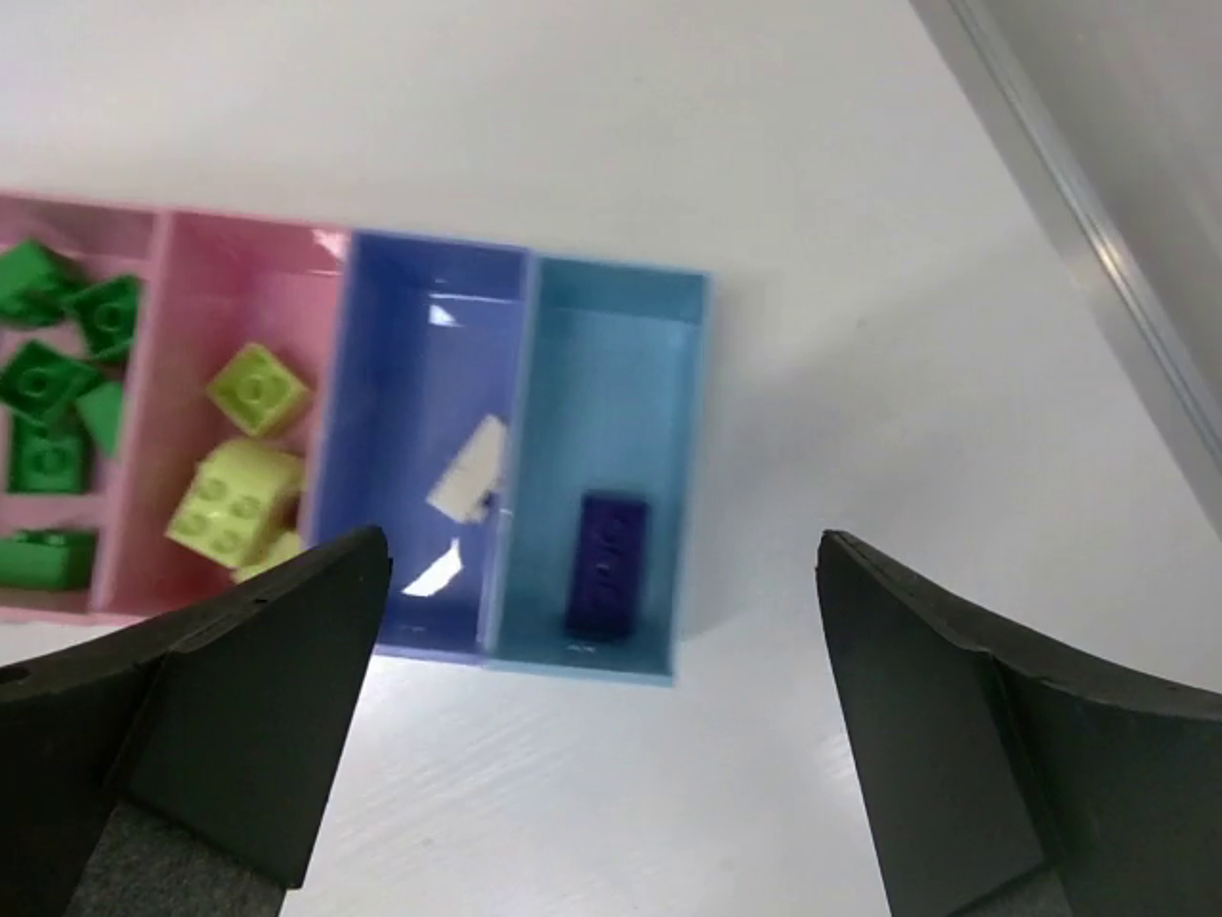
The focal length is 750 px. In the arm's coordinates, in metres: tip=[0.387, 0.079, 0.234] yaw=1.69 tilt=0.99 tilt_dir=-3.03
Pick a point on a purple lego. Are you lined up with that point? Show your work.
Purple lego: pixel (604, 593)
Where the gripper would land if lowered vertically: (617, 547)
Gap right in the image ≈ -0.007 m
Gap up in the image ≈ -0.021 m
Image right, in the arm's axes = (cos(yaw), sin(yaw)) = (cos(1.69), sin(1.69)) = (-0.119, 0.993)
Image up, in the arm's axes = (-sin(yaw), cos(yaw)) = (-0.993, -0.119)
Move = gap right × image right + gap up × image up = -0.007 × (-0.119, 0.993) + (-0.021) × (-0.993, -0.119) = (0.022, -0.004) m
Target = tip + move = (0.387, 0.079) + (0.022, -0.004) = (0.409, 0.075) m
Distance to move = √(0.022² + (-0.004)²) = 0.022 m
Lined up (within 0.02 m)? 0.022 ≥ 0.02, so no
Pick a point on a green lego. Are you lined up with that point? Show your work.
Green lego: pixel (48, 463)
Where the gripper would land if lowered vertically: (617, 547)
Gap right in the image ≈ -0.260 m
Gap up in the image ≈ 0.037 m
Image right, in the arm's axes = (cos(yaw), sin(yaw)) = (cos(1.69), sin(1.69)) = (-0.119, 0.993)
Image up, in the arm's axes = (-sin(yaw), cos(yaw)) = (-0.993, -0.119)
Move = gap right × image right + gap up × image up = -0.260 × (-0.119, 0.993) + 0.037 × (-0.993, -0.119) = (-0.006, -0.263) m
Target = tip + move = (0.387, 0.079) + (-0.006, -0.263) = (0.381, -0.184) m
Distance to move = √((-0.006)² + (-0.263)²) = 0.263 m
Lined up (within 0.02 m)? 0.263 ≥ 0.02, so no
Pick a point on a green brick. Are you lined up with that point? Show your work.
Green brick: pixel (100, 409)
Where the gripper would land if lowered vertically: (617, 547)
Gap right in the image ≈ -0.226 m
Gap up in the image ≈ 0.059 m
Image right, in the arm's axes = (cos(yaw), sin(yaw)) = (cos(1.69), sin(1.69)) = (-0.119, 0.993)
Image up, in the arm's axes = (-sin(yaw), cos(yaw)) = (-0.993, -0.119)
Move = gap right × image right + gap up × image up = -0.226 × (-0.119, 0.993) + 0.059 × (-0.993, -0.119) = (-0.032, -0.231) m
Target = tip + move = (0.387, 0.079) + (-0.032, -0.231) = (0.355, -0.152) m
Distance to move = √((-0.032)² + (-0.231)²) = 0.233 m
Lined up (within 0.02 m)? 0.233 ≥ 0.02, so no
